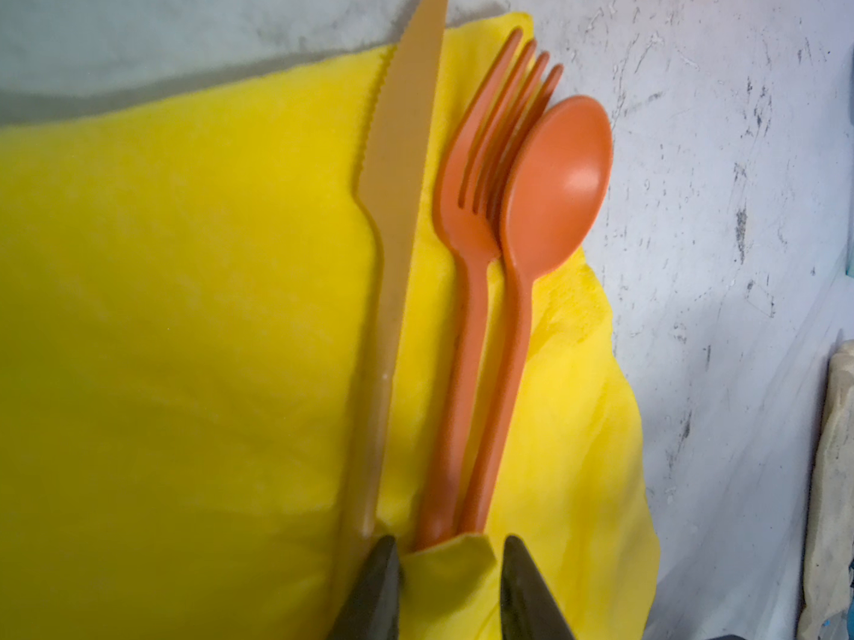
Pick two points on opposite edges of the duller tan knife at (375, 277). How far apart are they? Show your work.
Real size ~ 11.8 cm
Opposite edges: (331, 605), (411, 17)
Size in pixels = sqrt((411 - 331)**2 + (605 - 17)**2) = 593 px
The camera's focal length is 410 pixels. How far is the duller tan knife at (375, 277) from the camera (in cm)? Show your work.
Distance = focal length * real size / size in pixels = 410 * 11.8 / 593 = 8.2 cm
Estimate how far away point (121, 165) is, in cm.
6.1
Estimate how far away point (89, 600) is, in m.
0.064
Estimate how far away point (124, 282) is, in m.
0.063
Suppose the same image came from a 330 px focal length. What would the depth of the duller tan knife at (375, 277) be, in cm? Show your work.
Distance = focal length * real size / size in pixels = 330 * 11.8 / 593 = 6.6 cm
